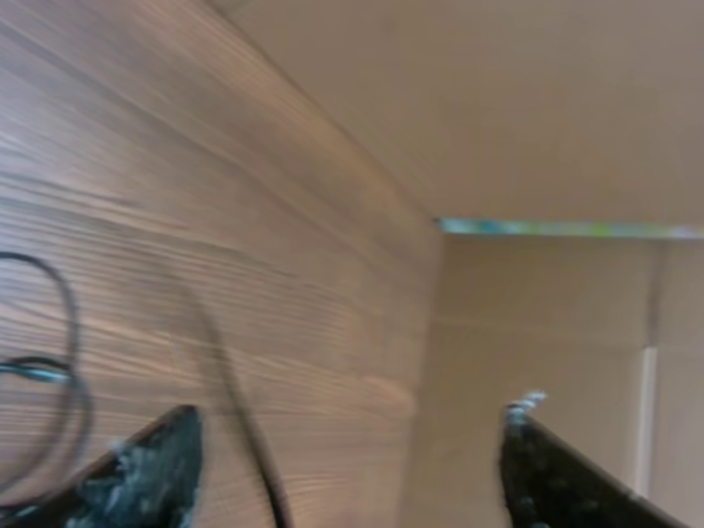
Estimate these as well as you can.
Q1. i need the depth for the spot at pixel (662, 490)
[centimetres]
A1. About 80.8 cm

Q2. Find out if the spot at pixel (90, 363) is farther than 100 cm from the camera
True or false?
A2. False

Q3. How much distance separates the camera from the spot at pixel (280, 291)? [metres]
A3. About 0.673 m

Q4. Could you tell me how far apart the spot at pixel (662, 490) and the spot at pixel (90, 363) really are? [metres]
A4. About 0.911 m

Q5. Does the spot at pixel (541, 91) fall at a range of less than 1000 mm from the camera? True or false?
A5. True

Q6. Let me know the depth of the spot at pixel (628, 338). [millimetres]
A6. About 895 mm

